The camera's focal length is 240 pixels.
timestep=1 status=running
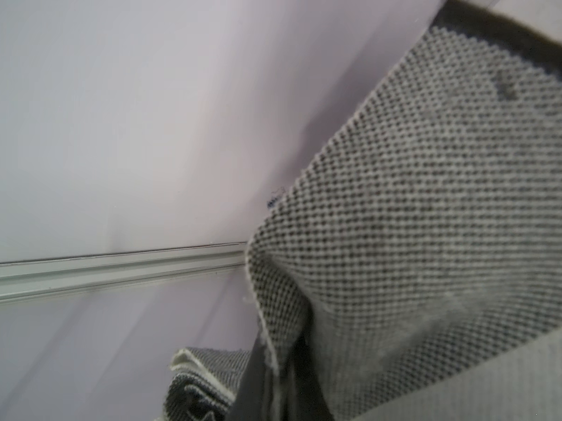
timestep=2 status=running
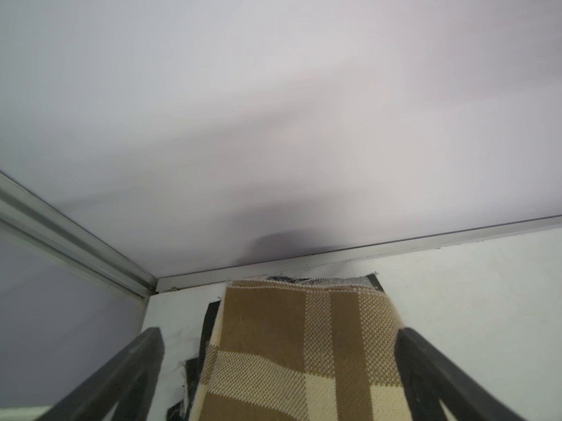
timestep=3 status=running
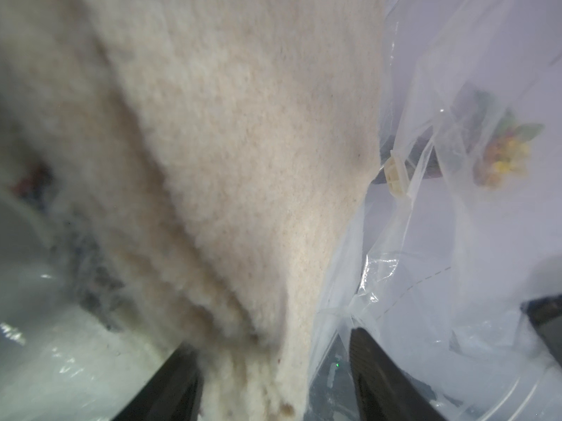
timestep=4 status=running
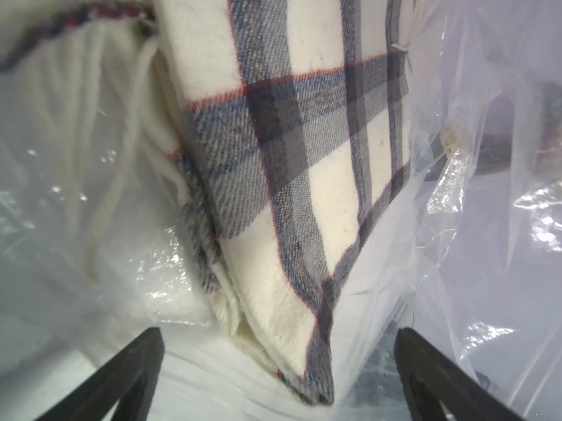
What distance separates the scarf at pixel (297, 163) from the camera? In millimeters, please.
roughly 154 millimetres
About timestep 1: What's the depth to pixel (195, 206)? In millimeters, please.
roughly 269 millimetres
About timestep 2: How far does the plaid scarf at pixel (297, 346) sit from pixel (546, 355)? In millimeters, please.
roughly 265 millimetres
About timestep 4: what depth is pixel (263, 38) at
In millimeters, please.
roughly 117 millimetres
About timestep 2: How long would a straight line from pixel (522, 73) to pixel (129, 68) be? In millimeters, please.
roughly 304 millimetres
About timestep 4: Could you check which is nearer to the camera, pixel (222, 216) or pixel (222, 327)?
pixel (222, 216)
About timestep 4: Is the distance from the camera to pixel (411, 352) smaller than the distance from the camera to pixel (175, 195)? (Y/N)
Y
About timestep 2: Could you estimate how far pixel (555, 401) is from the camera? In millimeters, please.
roughly 222 millimetres
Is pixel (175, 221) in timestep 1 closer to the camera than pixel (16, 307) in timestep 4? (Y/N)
N
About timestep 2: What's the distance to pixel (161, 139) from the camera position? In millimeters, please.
roughly 218 millimetres
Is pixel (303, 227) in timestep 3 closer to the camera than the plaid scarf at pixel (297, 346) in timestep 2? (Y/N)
Y
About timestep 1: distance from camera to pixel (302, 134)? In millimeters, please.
roughly 217 millimetres
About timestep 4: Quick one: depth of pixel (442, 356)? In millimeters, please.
roughly 79 millimetres
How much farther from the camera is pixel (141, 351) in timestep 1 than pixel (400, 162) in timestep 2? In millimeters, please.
49 millimetres
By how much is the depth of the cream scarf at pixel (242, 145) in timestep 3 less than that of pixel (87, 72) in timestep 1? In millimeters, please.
45 millimetres
